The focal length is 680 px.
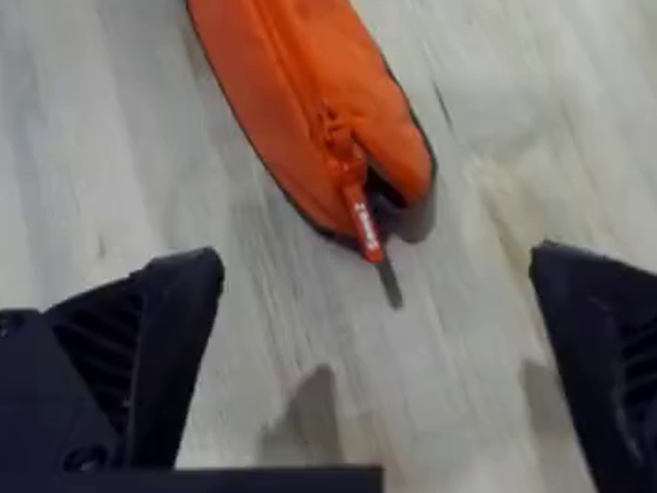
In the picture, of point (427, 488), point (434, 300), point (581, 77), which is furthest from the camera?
point (581, 77)

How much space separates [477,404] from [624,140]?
6.72 inches

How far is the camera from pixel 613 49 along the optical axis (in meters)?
0.390

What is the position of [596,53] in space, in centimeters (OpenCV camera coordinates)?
(15.9, -11.5, 39.1)

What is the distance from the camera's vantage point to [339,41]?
329mm

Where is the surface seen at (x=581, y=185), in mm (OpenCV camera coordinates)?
(141, -34, 371)

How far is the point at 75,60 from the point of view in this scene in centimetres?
42.5

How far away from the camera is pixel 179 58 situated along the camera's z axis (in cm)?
41.8

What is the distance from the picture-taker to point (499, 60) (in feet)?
1.298

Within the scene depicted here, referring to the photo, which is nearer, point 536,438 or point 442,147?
point 536,438

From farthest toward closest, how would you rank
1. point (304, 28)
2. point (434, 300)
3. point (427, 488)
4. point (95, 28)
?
point (95, 28) → point (434, 300) → point (427, 488) → point (304, 28)

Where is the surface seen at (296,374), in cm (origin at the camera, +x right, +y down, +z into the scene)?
(-1.6, 6.7, 36.1)

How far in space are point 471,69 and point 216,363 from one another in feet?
0.728

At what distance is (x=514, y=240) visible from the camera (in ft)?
1.203

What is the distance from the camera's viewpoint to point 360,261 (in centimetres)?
37.3

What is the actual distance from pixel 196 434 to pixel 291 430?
0.049 metres

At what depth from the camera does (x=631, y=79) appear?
384 mm

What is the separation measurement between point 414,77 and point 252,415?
212 millimetres

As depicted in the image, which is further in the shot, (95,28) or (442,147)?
(95,28)

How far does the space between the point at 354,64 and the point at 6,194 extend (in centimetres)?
22.1

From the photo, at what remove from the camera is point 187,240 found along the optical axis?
15.23 inches

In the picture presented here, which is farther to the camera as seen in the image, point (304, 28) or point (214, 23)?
point (214, 23)
